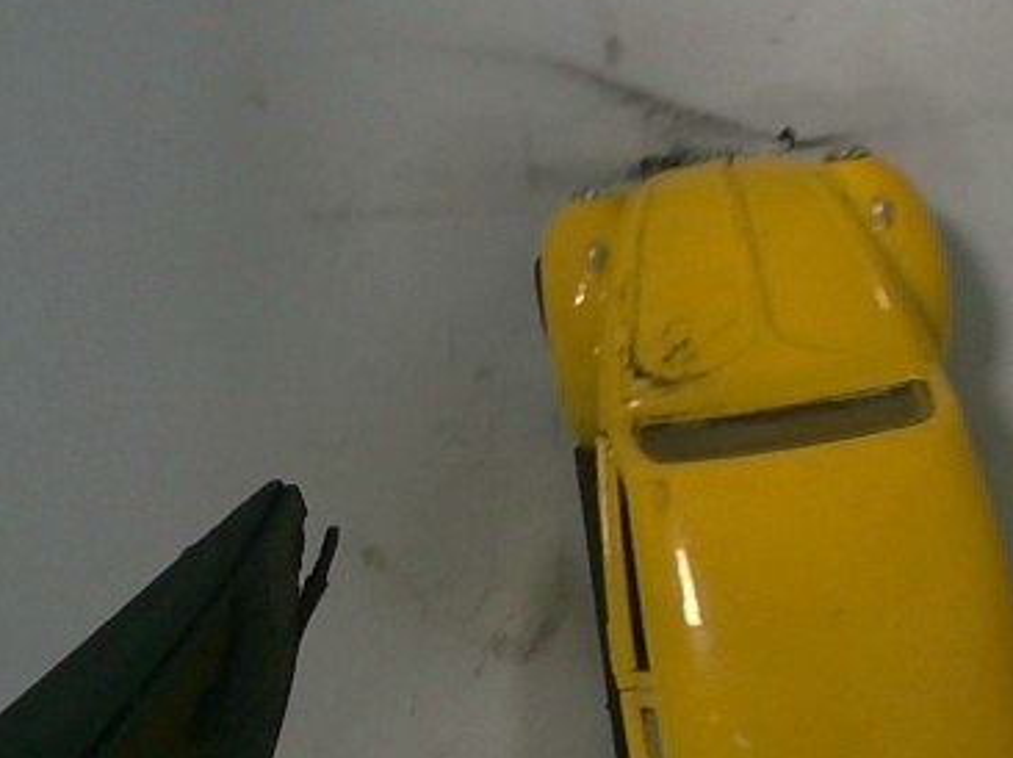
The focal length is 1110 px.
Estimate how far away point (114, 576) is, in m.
0.13
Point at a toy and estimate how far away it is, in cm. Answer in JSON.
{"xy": [812, 629], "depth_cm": 9.7}
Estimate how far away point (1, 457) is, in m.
0.14
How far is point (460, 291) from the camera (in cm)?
14.5
